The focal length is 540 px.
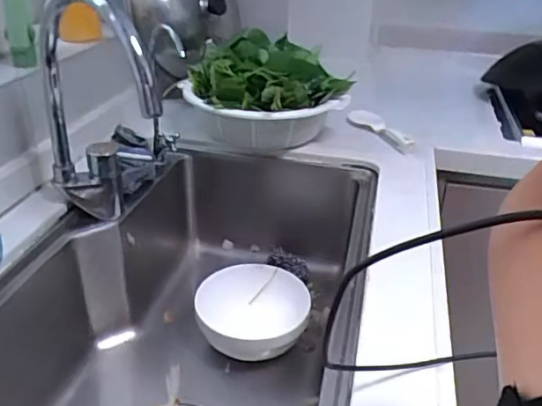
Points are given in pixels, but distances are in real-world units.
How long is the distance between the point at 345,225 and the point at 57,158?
1.857 feet

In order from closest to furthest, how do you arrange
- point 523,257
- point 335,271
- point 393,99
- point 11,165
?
point 523,257, point 11,165, point 335,271, point 393,99

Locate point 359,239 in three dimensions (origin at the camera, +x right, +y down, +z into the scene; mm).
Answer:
(133, 56, 818)

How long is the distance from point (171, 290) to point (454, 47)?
3.191 feet

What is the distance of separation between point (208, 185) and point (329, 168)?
0.770ft

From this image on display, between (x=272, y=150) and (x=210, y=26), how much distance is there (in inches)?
14.77

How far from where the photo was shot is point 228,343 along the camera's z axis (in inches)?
30.76

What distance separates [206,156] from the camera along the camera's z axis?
990 millimetres

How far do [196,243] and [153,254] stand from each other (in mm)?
89

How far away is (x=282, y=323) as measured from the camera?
0.912 meters

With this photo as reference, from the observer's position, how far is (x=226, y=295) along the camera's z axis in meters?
0.931

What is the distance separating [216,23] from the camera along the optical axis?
1.142 meters

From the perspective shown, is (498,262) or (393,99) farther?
(393,99)

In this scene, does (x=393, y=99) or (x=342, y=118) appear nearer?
(x=342, y=118)

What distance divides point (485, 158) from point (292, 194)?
1.191ft

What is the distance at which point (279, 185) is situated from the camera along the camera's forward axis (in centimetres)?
103.4

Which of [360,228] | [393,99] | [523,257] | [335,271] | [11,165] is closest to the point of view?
[523,257]

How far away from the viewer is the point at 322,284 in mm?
1022

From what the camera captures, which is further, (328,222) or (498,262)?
(328,222)

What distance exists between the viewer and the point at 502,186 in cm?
100.6

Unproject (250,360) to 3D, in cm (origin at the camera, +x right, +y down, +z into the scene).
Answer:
(-3.0, 23.7, 81.5)

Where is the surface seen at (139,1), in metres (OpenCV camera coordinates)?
(-0.277, -0.425, 1.141)

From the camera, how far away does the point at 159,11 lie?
113.7cm
